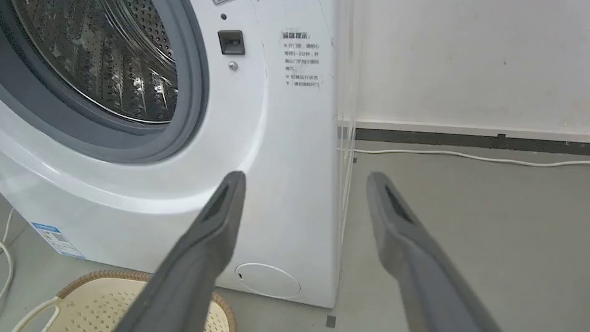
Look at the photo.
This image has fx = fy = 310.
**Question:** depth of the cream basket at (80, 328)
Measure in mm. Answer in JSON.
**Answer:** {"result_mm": 483}

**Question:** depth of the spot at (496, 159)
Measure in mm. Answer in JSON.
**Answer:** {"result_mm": 799}

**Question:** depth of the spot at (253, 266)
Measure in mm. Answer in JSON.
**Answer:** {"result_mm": 492}

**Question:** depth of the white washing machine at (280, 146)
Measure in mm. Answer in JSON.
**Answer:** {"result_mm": 316}

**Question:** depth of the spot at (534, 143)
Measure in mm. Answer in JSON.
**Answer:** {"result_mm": 789}

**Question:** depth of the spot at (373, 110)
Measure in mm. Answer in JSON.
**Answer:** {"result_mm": 861}

